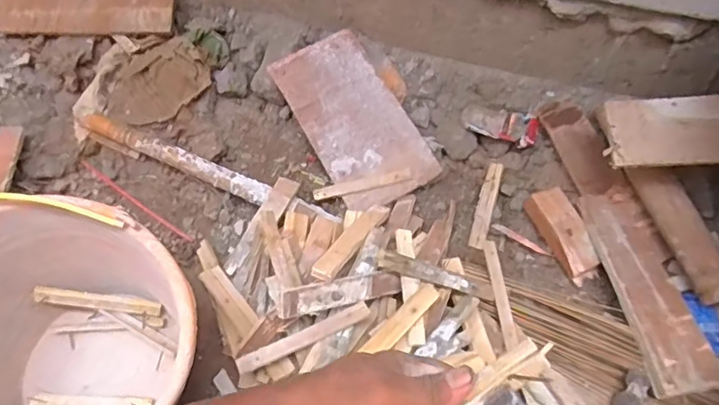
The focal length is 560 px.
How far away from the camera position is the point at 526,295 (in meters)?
0.809

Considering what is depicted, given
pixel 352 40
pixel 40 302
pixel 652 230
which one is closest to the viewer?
pixel 40 302

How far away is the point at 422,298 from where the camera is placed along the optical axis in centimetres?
68.6

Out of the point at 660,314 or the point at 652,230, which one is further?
the point at 652,230

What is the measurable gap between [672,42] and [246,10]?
29.10 inches

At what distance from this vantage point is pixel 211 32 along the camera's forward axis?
1.058 metres

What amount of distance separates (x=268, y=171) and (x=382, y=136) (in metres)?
0.201

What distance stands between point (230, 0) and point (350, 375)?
0.928m

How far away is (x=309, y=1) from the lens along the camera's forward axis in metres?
1.024

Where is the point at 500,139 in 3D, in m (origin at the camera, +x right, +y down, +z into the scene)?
(0.238, -0.106, 0.953)

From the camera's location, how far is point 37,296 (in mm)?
714

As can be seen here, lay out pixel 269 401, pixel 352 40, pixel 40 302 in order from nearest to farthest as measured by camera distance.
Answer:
pixel 269 401 → pixel 40 302 → pixel 352 40

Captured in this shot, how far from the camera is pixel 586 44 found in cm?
92.8

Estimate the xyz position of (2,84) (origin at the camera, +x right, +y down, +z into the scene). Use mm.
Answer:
(-639, -211, 1001)

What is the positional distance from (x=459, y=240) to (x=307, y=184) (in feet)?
0.874

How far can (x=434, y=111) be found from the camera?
1.009 metres

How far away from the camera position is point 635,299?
79.6cm

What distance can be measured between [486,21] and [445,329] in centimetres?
53.6

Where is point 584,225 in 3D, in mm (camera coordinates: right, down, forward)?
(349, 36, 873)

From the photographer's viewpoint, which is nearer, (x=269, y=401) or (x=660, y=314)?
(x=269, y=401)

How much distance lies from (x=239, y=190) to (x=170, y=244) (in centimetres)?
13.8

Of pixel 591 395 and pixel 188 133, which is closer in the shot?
pixel 591 395

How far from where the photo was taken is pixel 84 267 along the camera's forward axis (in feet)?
2.382
